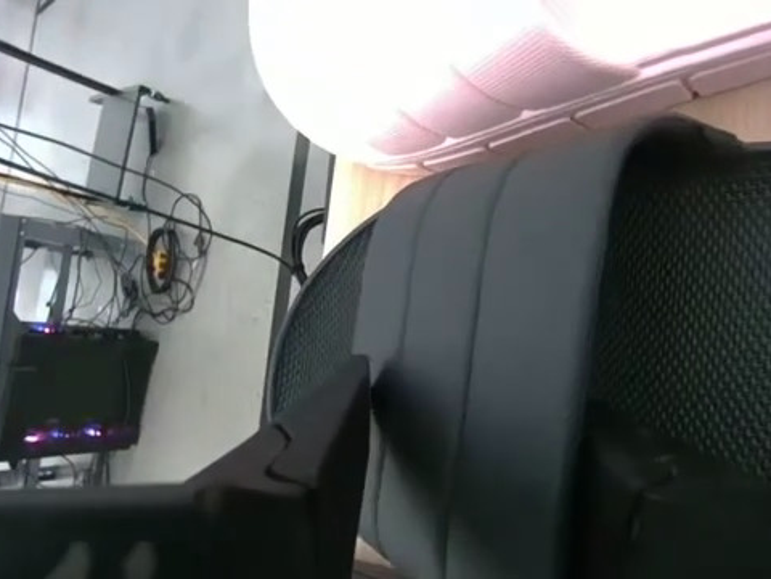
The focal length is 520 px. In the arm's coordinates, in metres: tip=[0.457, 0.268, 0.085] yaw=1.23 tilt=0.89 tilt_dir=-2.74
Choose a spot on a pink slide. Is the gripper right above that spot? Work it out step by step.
Pink slide: at (424, 86)
Where the gripper would land: (442, 385)
Error right in the image: about -0.001 m
Error up in the image: about 0.073 m
Image right, in the arm's axes = (cos(yaw), sin(yaw)) = (cos(1.23), sin(1.23)) = (0.334, 0.942)
Image up, in the arm's axes = (-sin(yaw), cos(yaw)) = (-0.942, 0.334)
Move = error right * image right + error up * image up = -0.001 * (0.334, 0.942) + 0.073 * (-0.942, 0.334) = (-0.069, 0.023) m
Target = tip + move = (0.457, 0.268) + (-0.069, 0.023) = (0.388, 0.291) m
Distance to move = sqrt((-0.069)^2 + 0.023^2) = 0.073 m
Lined up (within 0.02 m)? 0.073 >= 0.02, so no
